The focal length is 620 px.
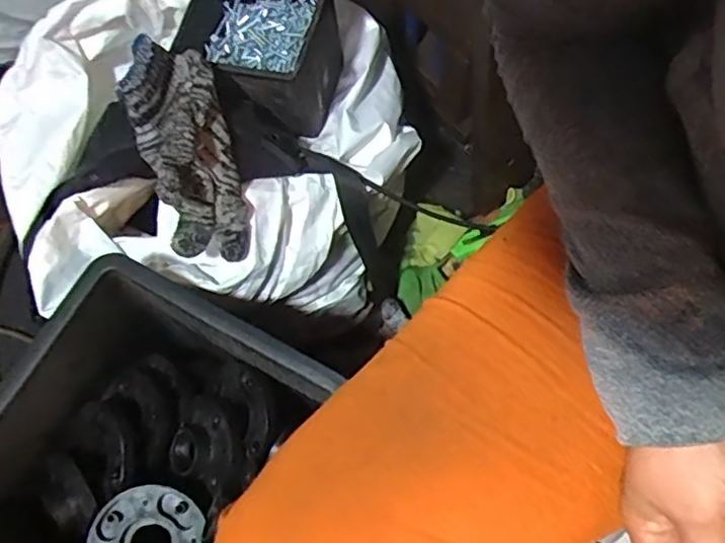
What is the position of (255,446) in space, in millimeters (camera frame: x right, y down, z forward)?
(-94, 154, 550)

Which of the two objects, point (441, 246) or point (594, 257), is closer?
point (594, 257)

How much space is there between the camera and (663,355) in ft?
0.990

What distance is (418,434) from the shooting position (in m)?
0.339

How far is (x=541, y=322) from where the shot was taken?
36.1 centimetres

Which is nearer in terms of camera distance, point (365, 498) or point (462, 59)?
point (365, 498)

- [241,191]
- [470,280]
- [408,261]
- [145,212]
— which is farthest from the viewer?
[408,261]

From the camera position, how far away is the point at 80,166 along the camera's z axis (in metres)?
0.577

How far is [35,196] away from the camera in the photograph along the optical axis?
61.2 centimetres

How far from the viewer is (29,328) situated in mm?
798

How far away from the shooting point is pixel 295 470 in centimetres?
35.0

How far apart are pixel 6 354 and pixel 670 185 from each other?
0.784 metres

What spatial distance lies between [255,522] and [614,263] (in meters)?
0.239

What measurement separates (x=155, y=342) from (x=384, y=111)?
352mm

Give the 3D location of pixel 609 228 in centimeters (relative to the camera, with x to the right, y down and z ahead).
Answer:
(13.0, -2.3, 32.7)

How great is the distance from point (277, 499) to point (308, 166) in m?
0.359

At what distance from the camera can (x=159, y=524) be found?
0.524 m

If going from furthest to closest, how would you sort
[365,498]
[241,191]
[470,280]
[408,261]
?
[408,261], [241,191], [470,280], [365,498]

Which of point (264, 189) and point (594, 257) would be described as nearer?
point (594, 257)

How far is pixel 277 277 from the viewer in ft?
1.998

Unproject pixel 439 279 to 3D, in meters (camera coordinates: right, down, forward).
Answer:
(0.098, 0.010, 0.786)

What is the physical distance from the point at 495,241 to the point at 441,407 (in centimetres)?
13.8

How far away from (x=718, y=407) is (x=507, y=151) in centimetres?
51.5
